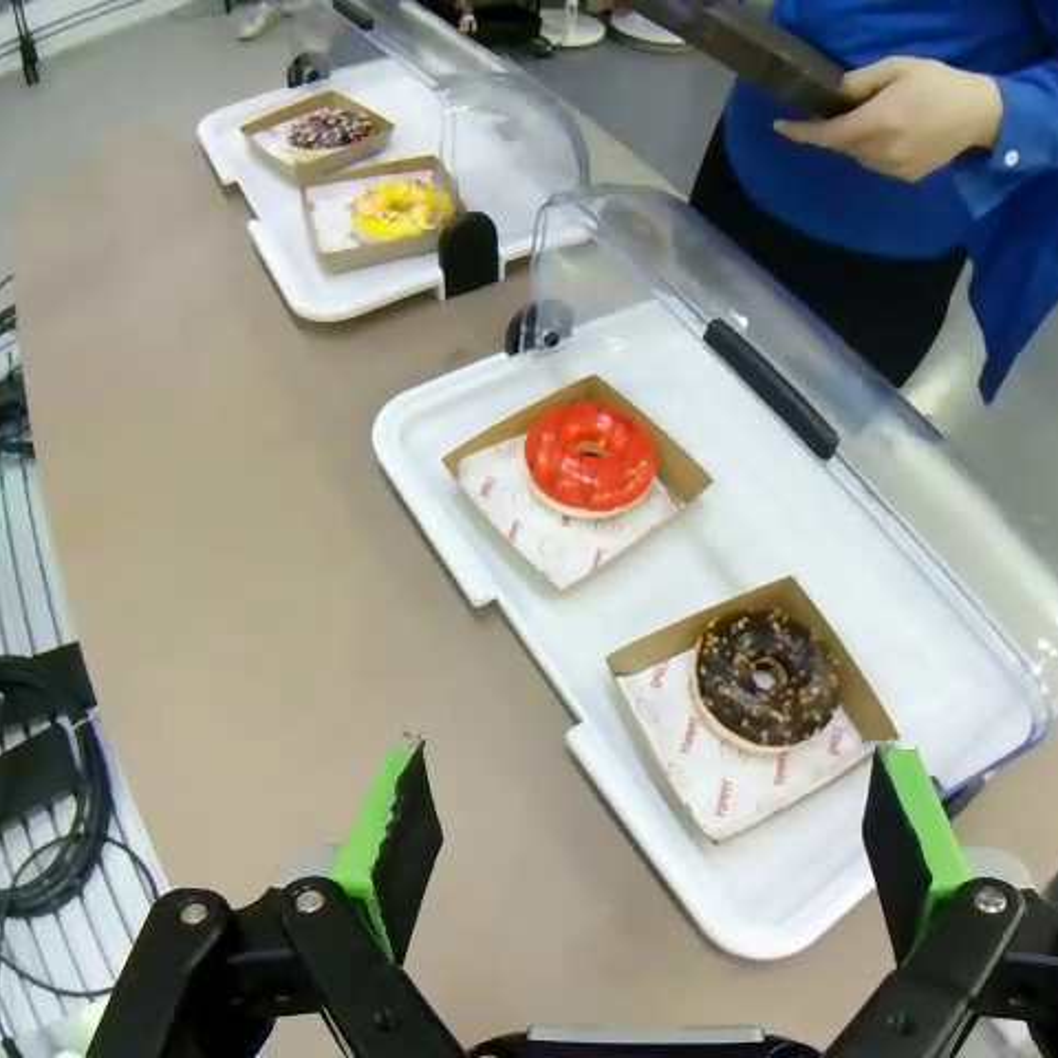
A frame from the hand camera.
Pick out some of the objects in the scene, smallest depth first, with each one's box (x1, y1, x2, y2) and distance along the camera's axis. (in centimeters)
cardboard food tray: [606, 577, 897, 842]; 45.9 cm
chocolate donut: [694, 608, 840, 752]; 48.2 cm
cardboard food tray: [443, 375, 712, 589]; 53.5 cm
red donut: [525, 401, 657, 518]; 54.0 cm
cardboard food tray: [300, 156, 465, 273]; 64.3 cm
white tray with clear lid: [198, 0, 589, 322]; 66.0 cm
yellow donut: [353, 181, 454, 242]; 67.2 cm
cardboard food tray: [240, 90, 395, 183]; 72.0 cm
chocolate donut: [287, 108, 375, 150]; 74.4 cm

